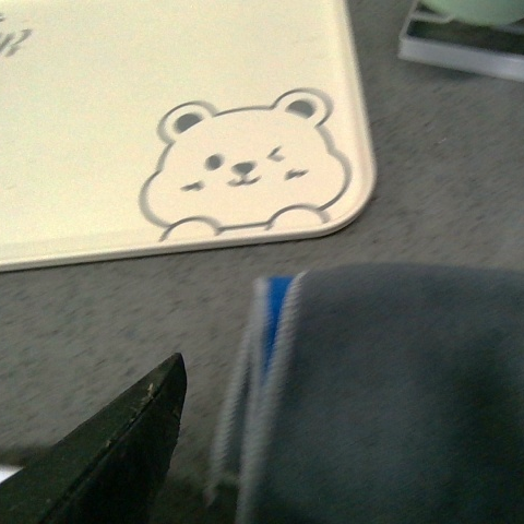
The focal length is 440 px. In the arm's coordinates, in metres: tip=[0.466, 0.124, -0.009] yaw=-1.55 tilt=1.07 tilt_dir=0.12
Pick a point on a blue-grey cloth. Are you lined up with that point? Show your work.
Blue-grey cloth: at (383, 403)
Spot straight below the gripper: (372, 427)
Offset right in the image: about 0.005 m
Offset up in the image: about 0.009 m
Image right, in the arm's axes = (cos(yaw), sin(yaw)) = (cos(-1.55), sin(-1.55)) = (0.021, -1.000)
Image up, in the arm's axes = (-sin(yaw), cos(yaw)) = (1.000, 0.021)
Move = offset right * image right + offset up * image up = 0.005 * (0.021, -1.000) + 0.009 * (1.000, 0.021) = (0.009, -0.005) m
New position = tip + move = (0.466, 0.124) + (0.009, -0.005) = (0.475, 0.119) m
Length of the move = sqrt(0.009^2 + (-0.005)^2) = 0.010 m
Lined up (within 0.02 m)? 0.010 < 0.02, so yes
